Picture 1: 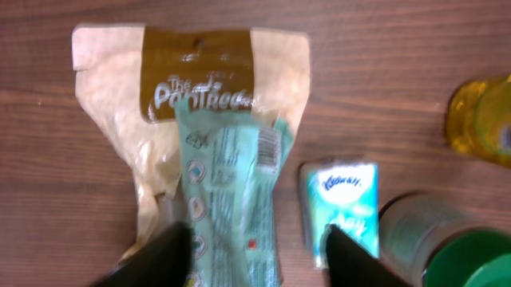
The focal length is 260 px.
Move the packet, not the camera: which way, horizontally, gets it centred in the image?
left
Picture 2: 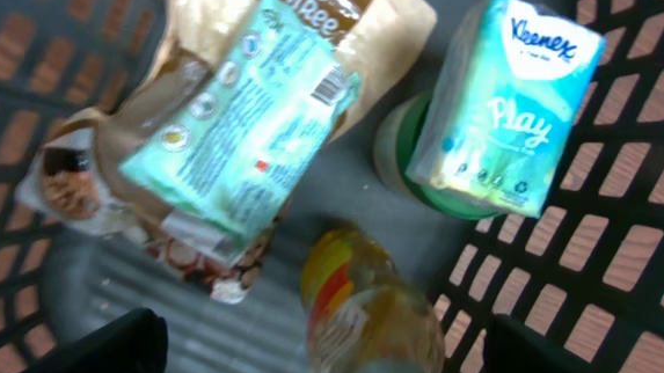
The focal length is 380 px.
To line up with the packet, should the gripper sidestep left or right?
left
